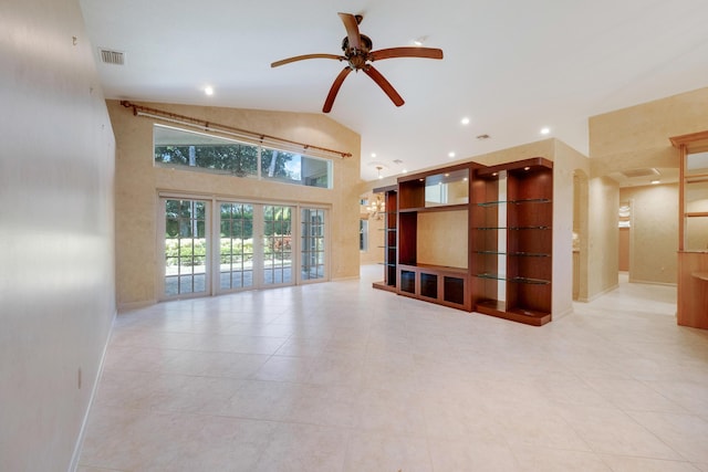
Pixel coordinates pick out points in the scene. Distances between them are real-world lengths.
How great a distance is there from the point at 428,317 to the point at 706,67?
17.6 ft

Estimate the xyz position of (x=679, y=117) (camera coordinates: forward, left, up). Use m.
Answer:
(4.56, -5.35, 1.94)

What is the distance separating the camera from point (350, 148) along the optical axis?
7.48 meters

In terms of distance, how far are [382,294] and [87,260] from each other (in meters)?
4.56

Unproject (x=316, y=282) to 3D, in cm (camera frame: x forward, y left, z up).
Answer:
(696, 93, -116)

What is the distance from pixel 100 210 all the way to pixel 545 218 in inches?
212

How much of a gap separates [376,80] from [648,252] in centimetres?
848

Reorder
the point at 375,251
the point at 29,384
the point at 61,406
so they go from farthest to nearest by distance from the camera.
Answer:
the point at 375,251 > the point at 61,406 > the point at 29,384

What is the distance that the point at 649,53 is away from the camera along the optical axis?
3.76 metres

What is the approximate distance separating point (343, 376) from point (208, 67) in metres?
4.47

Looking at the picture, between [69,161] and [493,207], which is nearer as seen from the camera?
[69,161]

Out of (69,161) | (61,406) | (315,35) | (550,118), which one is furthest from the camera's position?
(550,118)

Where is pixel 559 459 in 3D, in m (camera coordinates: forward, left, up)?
(1.53, -1.13, -1.23)

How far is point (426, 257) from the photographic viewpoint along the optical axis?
5773 millimetres

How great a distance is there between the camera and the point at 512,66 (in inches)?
165

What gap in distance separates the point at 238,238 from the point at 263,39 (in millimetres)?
3619

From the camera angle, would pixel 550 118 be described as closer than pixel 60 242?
No

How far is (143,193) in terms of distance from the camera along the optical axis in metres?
4.70

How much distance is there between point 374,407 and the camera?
1976 mm

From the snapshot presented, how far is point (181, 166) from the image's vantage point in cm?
514

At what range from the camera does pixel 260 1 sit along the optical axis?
295 cm

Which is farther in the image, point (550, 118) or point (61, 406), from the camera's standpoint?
point (550, 118)

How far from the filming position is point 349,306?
4762 millimetres
